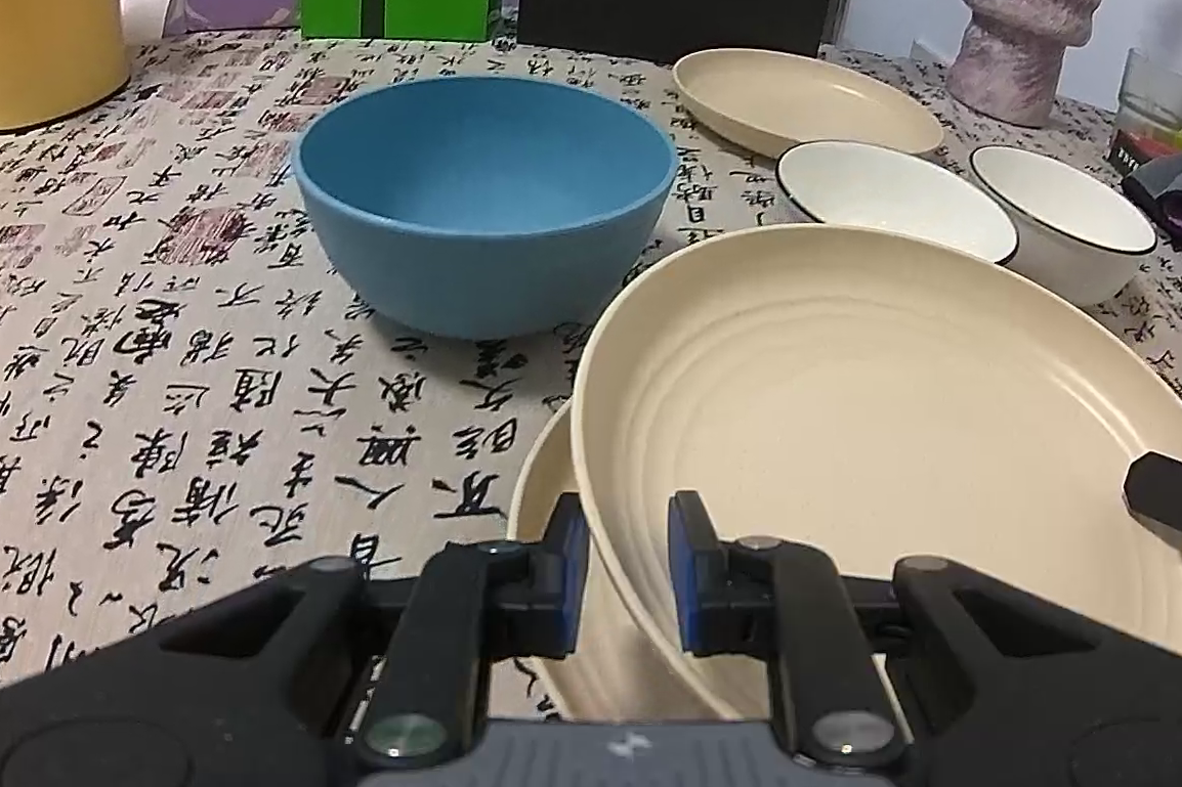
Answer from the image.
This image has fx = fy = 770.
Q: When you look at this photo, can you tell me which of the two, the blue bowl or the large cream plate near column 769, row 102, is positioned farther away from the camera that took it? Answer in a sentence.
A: The large cream plate is the farther one.
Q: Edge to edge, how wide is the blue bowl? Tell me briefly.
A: Approximately 127 mm.
